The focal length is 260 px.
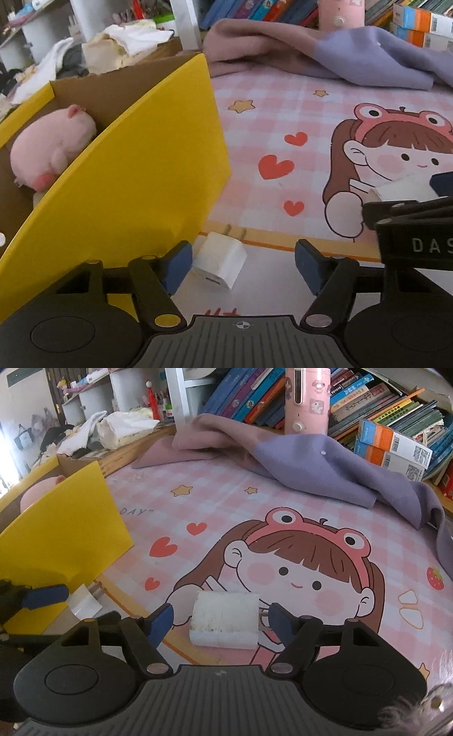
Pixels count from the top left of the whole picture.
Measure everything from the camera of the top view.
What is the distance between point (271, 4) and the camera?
42.2 cm

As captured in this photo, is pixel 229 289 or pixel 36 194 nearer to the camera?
pixel 229 289

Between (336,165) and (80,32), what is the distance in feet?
2.836

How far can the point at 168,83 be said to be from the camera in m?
0.135

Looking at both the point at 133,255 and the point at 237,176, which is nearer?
the point at 133,255

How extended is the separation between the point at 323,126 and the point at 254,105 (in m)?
0.098

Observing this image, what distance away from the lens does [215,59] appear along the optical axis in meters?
0.368

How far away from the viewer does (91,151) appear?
10.0 cm

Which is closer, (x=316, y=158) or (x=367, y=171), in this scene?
(x=367, y=171)

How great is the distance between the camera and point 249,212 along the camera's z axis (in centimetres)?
20.7

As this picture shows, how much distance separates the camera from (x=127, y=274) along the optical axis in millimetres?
91

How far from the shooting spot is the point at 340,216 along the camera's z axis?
186 millimetres

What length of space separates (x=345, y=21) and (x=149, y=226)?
41.7 centimetres

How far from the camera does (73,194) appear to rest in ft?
0.308

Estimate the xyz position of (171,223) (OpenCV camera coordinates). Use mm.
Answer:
(-36, 26, 167)

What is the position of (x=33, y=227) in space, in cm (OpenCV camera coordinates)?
(-7.4, 1.7, 7.8)

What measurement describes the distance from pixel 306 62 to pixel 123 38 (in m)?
0.277
